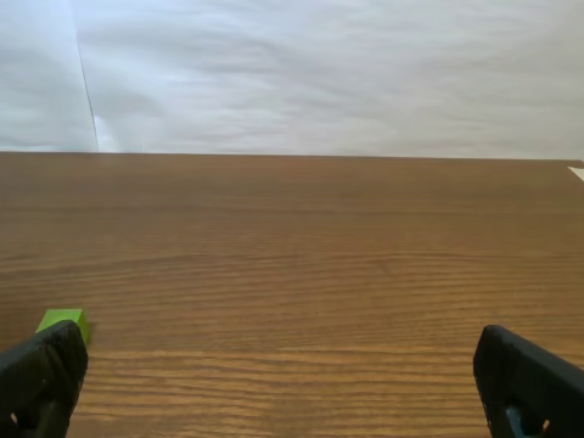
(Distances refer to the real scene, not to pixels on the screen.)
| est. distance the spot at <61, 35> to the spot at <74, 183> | 19.9 cm |
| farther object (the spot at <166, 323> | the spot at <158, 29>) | the spot at <158, 29> |
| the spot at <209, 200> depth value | 50.0 cm |
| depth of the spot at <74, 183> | 51.9 cm |
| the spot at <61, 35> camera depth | 52.3 cm |
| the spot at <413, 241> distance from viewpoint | 44.6 cm |
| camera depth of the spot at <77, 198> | 48.6 cm |
